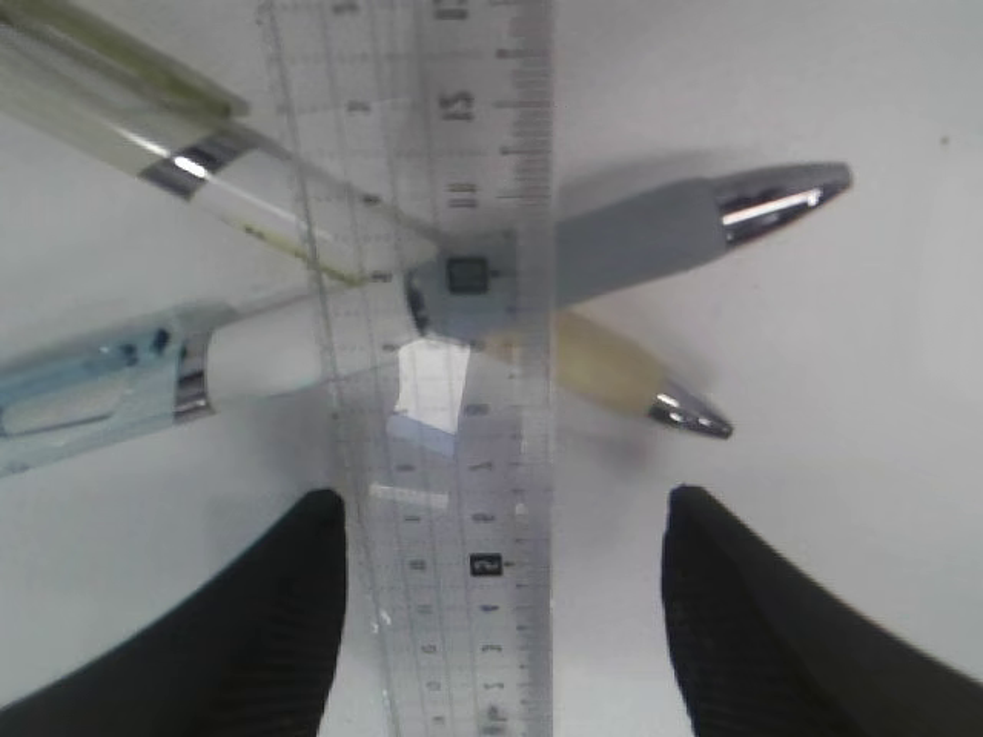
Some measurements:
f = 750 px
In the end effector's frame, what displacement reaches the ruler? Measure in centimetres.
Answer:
0.7 centimetres to the left / 1.7 centimetres down / 0.2 centimetres forward.
